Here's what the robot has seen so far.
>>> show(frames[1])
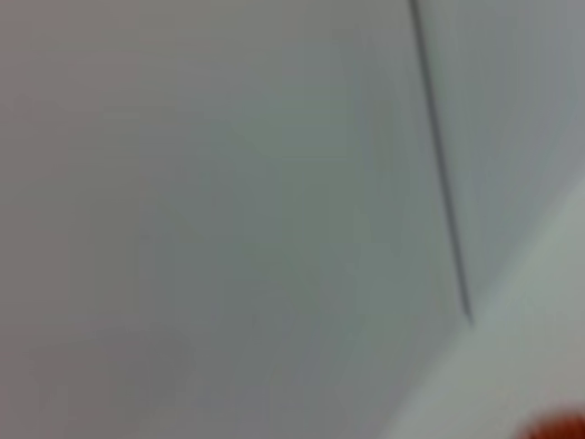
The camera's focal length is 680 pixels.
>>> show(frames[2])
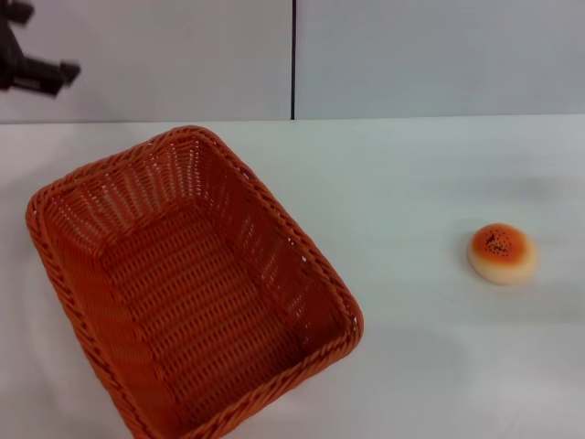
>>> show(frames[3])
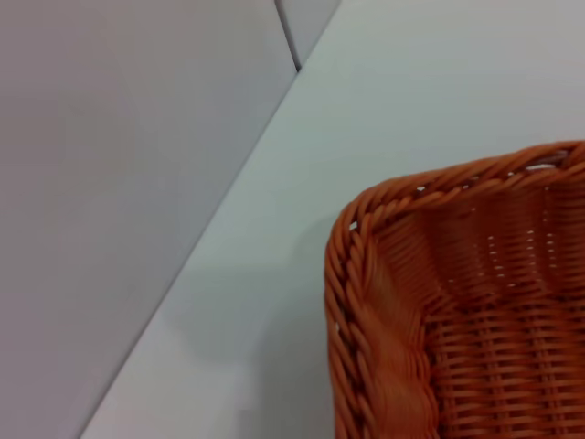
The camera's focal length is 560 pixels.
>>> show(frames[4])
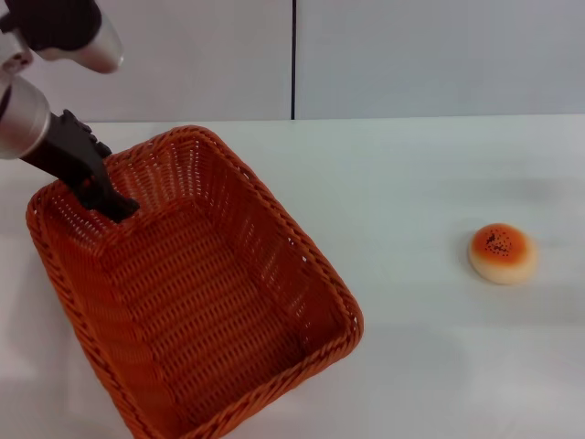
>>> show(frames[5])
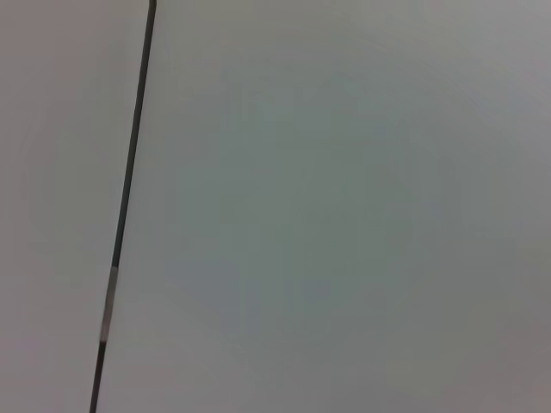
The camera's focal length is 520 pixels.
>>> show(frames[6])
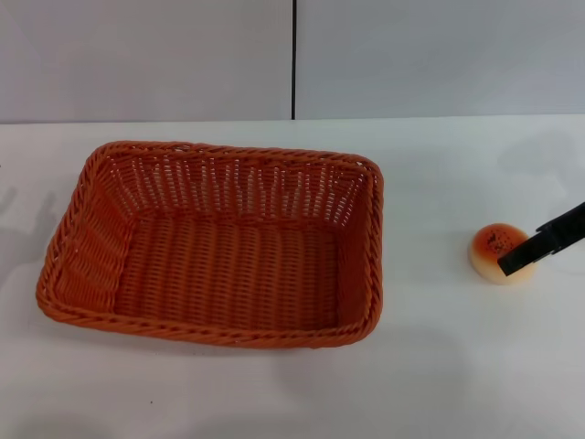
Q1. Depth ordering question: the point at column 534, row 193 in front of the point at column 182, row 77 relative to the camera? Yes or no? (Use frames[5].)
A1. No

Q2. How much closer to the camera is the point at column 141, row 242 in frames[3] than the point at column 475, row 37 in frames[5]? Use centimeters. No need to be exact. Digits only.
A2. 7

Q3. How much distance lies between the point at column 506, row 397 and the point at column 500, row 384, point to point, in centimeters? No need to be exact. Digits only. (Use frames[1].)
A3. 1

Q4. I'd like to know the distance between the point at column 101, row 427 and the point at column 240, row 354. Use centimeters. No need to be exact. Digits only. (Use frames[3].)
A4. 8

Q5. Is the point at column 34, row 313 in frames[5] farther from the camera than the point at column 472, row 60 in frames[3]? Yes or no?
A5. No

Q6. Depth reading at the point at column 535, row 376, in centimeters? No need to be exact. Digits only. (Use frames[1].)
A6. 46

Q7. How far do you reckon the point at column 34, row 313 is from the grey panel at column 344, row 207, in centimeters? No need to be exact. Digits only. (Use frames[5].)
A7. 19

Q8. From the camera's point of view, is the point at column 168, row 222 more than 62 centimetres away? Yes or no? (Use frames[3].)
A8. No

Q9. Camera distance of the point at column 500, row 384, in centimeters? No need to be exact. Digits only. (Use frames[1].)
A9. 46

